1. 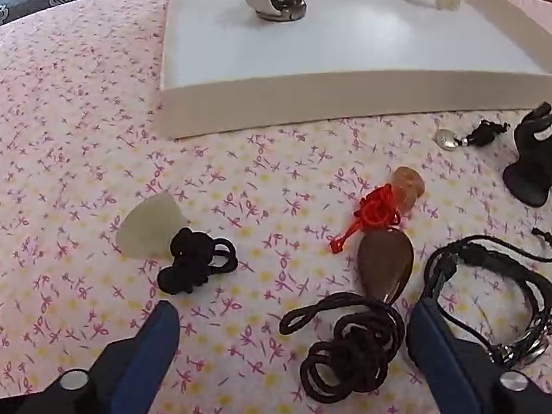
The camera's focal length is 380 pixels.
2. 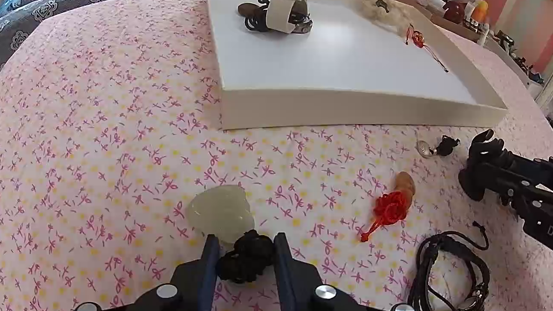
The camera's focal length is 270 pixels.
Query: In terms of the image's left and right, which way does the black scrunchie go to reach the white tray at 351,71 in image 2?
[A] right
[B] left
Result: [A] right
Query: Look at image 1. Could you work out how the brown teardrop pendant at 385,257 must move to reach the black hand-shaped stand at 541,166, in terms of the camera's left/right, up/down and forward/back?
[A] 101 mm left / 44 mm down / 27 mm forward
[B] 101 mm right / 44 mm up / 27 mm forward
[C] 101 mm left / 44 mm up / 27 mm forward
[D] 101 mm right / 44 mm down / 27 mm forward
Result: [B] 101 mm right / 44 mm up / 27 mm forward
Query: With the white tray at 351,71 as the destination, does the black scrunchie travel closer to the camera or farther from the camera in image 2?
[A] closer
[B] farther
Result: [B] farther
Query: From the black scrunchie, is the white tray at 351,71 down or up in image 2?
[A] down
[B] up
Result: [B] up
